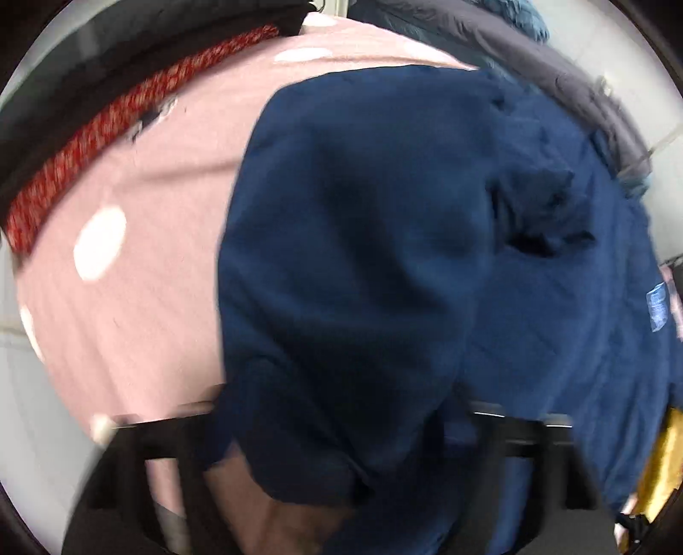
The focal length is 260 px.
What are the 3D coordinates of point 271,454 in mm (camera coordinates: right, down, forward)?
(-32, 78, 101)

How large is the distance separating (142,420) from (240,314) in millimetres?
129

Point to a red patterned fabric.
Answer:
(106, 132)

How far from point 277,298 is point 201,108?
242 mm

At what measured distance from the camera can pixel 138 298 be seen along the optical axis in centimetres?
15.3

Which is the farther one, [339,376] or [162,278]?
[162,278]

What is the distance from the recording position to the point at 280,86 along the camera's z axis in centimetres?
21.4

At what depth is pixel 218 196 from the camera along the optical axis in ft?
0.581

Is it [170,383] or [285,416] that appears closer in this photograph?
[285,416]

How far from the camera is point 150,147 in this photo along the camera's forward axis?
0.186 metres

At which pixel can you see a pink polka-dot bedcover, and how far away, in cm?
(127, 299), 15.2 cm

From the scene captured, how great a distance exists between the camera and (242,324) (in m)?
0.123

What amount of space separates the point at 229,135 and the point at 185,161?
0.046 m

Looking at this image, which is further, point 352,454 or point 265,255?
point 265,255

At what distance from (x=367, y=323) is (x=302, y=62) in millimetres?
316

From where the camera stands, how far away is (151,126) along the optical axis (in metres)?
0.194

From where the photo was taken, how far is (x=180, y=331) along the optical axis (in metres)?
0.152

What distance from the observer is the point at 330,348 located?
111 millimetres

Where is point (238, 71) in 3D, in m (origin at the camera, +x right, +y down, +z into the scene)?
(-0.125, -0.263, 0.221)
